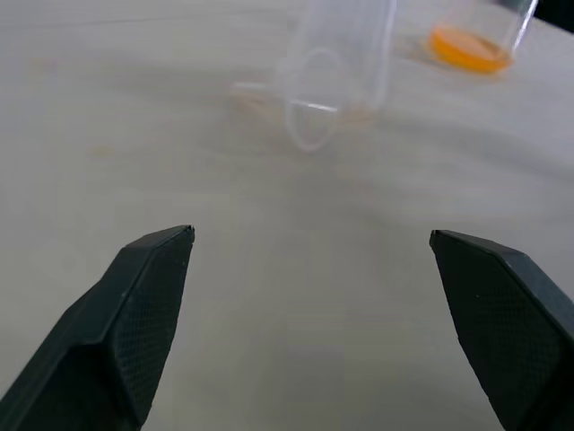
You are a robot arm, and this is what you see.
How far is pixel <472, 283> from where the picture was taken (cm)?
about 8 cm
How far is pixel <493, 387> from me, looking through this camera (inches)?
about 3 in
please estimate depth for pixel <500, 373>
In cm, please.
about 7 cm
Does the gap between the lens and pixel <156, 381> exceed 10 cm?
no
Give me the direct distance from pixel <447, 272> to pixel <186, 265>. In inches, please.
about 3 in
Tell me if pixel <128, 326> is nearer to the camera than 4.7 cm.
no
